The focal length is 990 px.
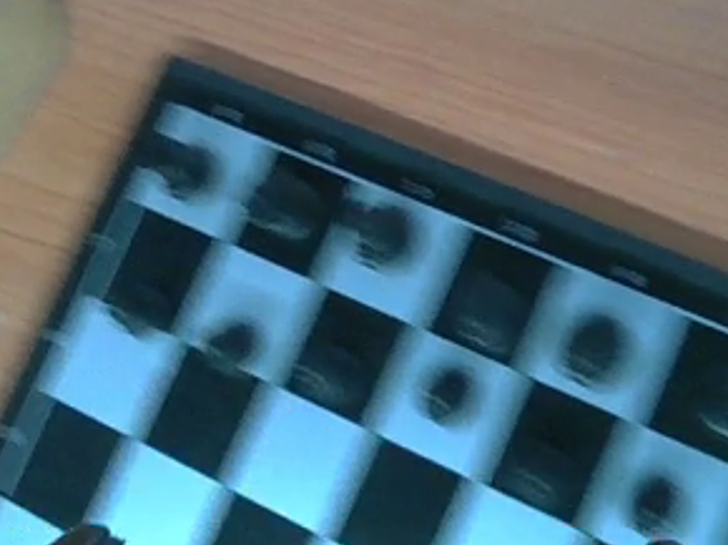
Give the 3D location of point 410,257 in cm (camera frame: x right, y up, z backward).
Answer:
(1.3, 0.4, -27.8)

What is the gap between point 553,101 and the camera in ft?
0.964

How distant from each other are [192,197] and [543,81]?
111 millimetres

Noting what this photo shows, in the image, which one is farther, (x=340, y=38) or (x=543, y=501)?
(x=340, y=38)

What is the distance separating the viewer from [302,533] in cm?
27.3

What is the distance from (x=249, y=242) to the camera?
0.289 m

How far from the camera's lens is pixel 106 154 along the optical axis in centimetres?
32.1

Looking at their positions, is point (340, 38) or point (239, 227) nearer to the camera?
point (239, 227)

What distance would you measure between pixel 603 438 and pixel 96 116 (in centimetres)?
19.0

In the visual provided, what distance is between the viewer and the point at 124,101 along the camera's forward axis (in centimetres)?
32.3

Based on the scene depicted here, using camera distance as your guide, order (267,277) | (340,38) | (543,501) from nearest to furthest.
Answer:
(543,501) < (267,277) < (340,38)

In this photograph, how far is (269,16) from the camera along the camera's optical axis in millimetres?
317

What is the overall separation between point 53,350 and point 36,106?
0.286ft

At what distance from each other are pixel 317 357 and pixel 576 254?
77mm

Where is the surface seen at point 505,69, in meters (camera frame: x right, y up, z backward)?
(0.043, 0.062, -0.298)

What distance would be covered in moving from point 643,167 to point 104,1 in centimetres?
18.6

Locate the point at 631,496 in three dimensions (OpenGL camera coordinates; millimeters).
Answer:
(69, -58, -257)

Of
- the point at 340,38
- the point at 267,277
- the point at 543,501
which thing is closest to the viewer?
the point at 543,501

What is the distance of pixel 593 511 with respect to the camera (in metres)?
0.258

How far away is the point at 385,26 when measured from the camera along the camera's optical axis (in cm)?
30.8

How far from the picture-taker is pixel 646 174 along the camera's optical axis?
0.935 feet

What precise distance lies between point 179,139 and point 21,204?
0.065 m

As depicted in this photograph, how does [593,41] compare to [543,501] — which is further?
[593,41]
